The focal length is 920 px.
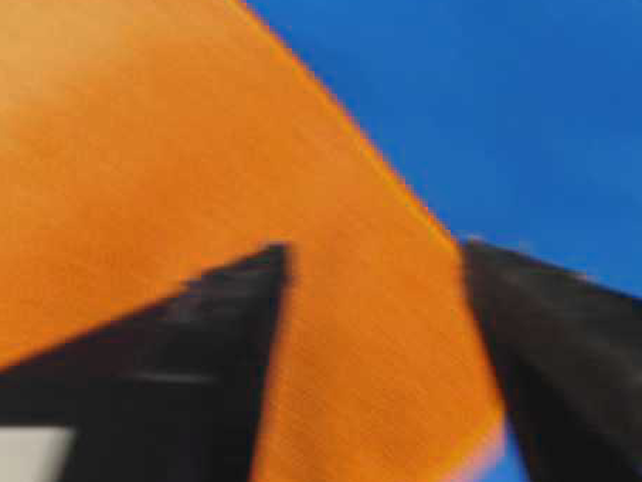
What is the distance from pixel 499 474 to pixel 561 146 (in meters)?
0.113

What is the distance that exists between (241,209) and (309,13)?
87 mm

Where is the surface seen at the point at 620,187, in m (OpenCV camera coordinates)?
(0.100, -0.018, 0.309)

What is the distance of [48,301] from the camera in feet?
0.999

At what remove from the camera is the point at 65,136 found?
329 millimetres

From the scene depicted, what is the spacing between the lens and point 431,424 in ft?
0.933

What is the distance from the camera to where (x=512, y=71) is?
332 mm

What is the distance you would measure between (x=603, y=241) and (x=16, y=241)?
196 mm

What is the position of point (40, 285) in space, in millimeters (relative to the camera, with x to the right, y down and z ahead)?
(-94, 15, 307)

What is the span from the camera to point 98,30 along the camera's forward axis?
348mm

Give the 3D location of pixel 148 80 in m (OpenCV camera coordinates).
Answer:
(-0.064, -0.059, 0.337)

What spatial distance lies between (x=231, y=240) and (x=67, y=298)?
0.189 ft

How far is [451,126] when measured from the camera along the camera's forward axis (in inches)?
12.75

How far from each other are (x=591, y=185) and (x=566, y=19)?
0.071 meters

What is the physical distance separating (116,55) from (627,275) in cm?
19.8

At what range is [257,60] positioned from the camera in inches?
13.33

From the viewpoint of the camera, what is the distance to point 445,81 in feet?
1.090

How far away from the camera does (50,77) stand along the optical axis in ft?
1.117
